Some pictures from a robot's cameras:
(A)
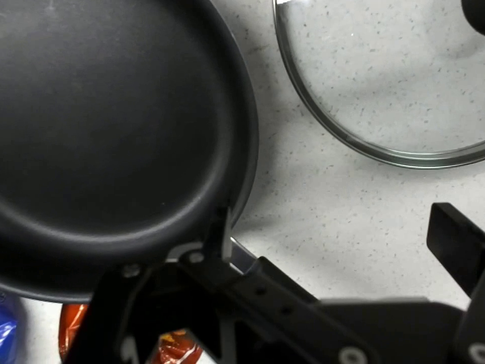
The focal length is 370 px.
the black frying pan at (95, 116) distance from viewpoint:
30.6 cm
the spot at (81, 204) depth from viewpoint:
33.3 cm
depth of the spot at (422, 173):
33.2 cm
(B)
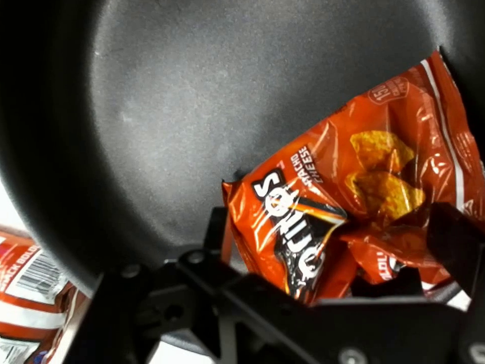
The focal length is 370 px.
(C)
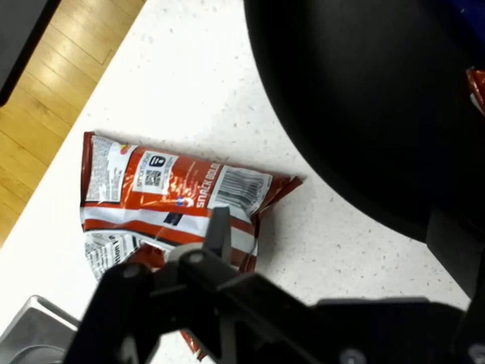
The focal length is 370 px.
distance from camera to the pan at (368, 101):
23.1 cm
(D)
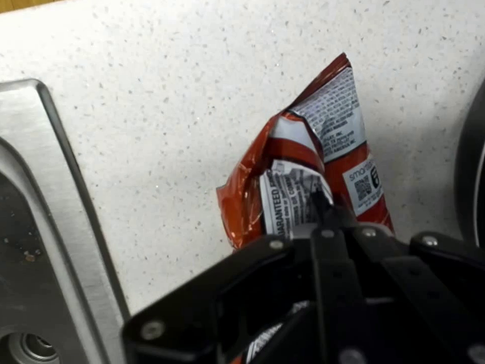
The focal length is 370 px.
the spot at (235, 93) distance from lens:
25.1 cm
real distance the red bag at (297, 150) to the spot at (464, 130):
13.3 cm
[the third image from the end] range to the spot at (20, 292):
26.7 cm
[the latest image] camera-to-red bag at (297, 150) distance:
16.1 cm
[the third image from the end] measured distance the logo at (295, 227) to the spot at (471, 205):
8.2 cm
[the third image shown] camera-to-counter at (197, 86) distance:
25.3 cm
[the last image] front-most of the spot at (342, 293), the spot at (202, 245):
The spot at (342, 293)
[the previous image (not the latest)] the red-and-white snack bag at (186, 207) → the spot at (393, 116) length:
14.3 cm
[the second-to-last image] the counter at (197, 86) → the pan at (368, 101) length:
11.4 cm
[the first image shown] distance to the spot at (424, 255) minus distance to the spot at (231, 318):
27.5 cm
